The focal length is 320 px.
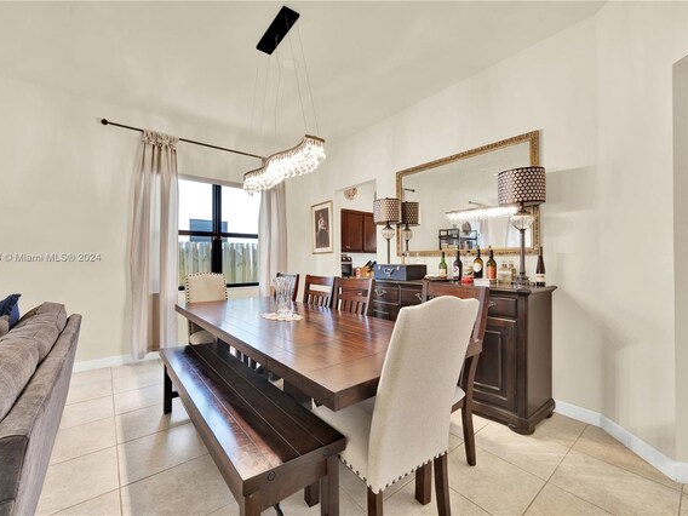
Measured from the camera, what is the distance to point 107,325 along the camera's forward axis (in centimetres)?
324

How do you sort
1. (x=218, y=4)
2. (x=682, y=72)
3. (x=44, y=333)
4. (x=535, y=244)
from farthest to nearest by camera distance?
(x=535, y=244), (x=218, y=4), (x=682, y=72), (x=44, y=333)

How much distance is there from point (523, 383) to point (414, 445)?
1.25 m

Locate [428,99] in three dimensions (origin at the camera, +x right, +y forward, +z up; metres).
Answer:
(0.84, 3.21, 1.59)

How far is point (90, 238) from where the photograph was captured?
10.5 ft

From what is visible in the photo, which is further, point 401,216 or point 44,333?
point 401,216

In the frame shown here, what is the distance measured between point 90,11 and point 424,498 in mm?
3531

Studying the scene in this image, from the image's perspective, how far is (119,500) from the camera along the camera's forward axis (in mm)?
1451

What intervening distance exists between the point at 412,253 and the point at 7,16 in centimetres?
364

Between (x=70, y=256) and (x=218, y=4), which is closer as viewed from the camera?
(x=218, y=4)

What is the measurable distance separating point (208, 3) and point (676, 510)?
371 cm

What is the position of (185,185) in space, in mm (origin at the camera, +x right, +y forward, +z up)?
(-2009, 3936, 914)

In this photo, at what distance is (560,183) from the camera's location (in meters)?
2.35

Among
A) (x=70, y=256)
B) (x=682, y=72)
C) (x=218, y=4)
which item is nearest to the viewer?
(x=682, y=72)

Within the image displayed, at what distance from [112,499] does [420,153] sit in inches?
134

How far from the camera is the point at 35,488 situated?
0.98 m

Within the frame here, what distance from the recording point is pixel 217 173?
400 cm

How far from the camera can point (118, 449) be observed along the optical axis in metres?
1.83

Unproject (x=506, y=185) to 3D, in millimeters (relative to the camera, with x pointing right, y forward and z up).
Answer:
(1160, 2309, 517)

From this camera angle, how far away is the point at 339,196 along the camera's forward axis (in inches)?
174

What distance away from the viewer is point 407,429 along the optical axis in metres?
1.14

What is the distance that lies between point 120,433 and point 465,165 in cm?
332

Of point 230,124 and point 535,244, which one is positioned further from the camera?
point 230,124
